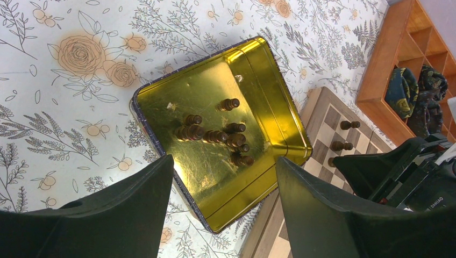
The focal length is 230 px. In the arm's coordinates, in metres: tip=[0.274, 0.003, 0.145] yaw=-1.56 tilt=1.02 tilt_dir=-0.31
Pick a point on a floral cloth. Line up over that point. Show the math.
Floral cloth: at (401, 97)
Spot straight below the gripper: (172, 154)
Error right in the picture ≈ 0.370 m
Error up in the picture ≈ 0.094 m
Picture right, in the arm's axes = (cos(yaw), sin(yaw)) = (cos(-1.56), sin(-1.56)) = (0.011, -1.000)
Picture up, in the arm's axes = (-sin(yaw), cos(yaw)) = (1.000, 0.011)
Move = error right × picture right + error up × picture up = 0.370 × (0.011, -1.000) + 0.094 × (1.000, 0.011) = (0.098, -0.369) m
Goal = tip + move = (0.274, 0.003) + (0.098, -0.369) = (0.372, -0.366) m
Distance to move = √(0.098² + (-0.369)²) = 0.382 m
Lined up already (within 0.02 m)? 0.382 ≥ 0.02, so no
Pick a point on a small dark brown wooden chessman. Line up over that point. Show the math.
Small dark brown wooden chessman: at (347, 124)
Spot straight below the gripper: (172, 154)
Error right in the picture ≈ 0.272 m
Error up in the picture ≈ 0.045 m
Picture right, in the arm's axes = (cos(yaw), sin(yaw)) = (cos(-1.56), sin(-1.56)) = (0.011, -1.000)
Picture up, in the arm's axes = (-sin(yaw), cos(yaw)) = (1.000, 0.011)
Move = error right × picture right + error up × picture up = 0.272 × (0.011, -1.000) + 0.045 × (1.000, 0.011) = (0.048, -0.272) m
Goal = tip + move = (0.274, 0.003) + (0.048, -0.272) = (0.322, -0.269) m
Distance to move = √(0.048² + (-0.272)²) = 0.276 m
Lined up already (within 0.02 m)? 0.276 ≥ 0.02, so no
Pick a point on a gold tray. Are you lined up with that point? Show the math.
Gold tray: at (223, 188)
Spot straight below the gripper: (172, 154)
Error right in the picture ≈ 0.067 m
Error up in the picture ≈ -0.045 m
Picture right, in the arm's axes = (cos(yaw), sin(yaw)) = (cos(-1.56), sin(-1.56)) = (0.011, -1.000)
Picture up, in the arm's axes = (-sin(yaw), cos(yaw)) = (1.000, 0.011)
Move = error right × picture right + error up × picture up = 0.067 × (0.011, -1.000) + (-0.045) × (1.000, 0.011) = (-0.044, -0.067) m
Goal = tip + move = (0.274, 0.003) + (-0.044, -0.067) = (0.230, -0.064) m
Distance to move = √((-0.044)² + (-0.067)²) = 0.080 m
Lined up (within 0.02 m)? 0.080 ≥ 0.02, so no
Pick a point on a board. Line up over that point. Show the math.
Board: at (325, 112)
Spot straight below the gripper: (172, 154)
Error right in the picture ≈ 0.233 m
Error up in the picture ≈ 0.063 m
Picture right, in the arm's axes = (cos(yaw), sin(yaw)) = (cos(-1.56), sin(-1.56)) = (0.011, -1.000)
Picture up, in the arm's axes = (-sin(yaw), cos(yaw)) = (1.000, 0.011)
Move = error right × picture right + error up × picture up = 0.233 × (0.011, -1.000) + 0.063 × (1.000, 0.011) = (0.066, -0.232) m
Goal = tip + move = (0.274, 0.003) + (0.066, -0.232) = (0.340, -0.229) m
Distance to move = √(0.066² + (-0.232)²) = 0.241 m
Lined up already (within 0.02 m)? 0.241 ≥ 0.02, so no
